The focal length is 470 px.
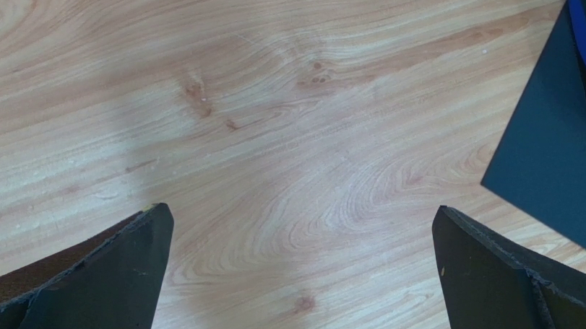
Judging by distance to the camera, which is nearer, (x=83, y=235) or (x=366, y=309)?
(x=83, y=235)

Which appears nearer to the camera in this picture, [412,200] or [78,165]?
[78,165]

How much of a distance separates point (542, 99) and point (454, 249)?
327 millimetres

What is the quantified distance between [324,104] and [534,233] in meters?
0.214

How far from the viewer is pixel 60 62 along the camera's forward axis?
1.017 ft

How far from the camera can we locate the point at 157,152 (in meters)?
0.324

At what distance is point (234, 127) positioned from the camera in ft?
1.103

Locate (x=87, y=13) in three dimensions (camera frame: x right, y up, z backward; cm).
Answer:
(-13.8, 10.1, -31.4)

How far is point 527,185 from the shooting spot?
39.2 centimetres

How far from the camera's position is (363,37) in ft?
1.176

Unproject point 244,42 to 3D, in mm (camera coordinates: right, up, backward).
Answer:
(-35, 88, -338)

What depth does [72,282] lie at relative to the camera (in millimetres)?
88

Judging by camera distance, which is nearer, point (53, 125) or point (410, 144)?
point (53, 125)

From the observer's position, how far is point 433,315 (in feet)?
1.223

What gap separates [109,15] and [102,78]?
43 millimetres

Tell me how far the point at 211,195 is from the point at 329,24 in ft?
0.508

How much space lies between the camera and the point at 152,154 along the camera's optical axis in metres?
0.323
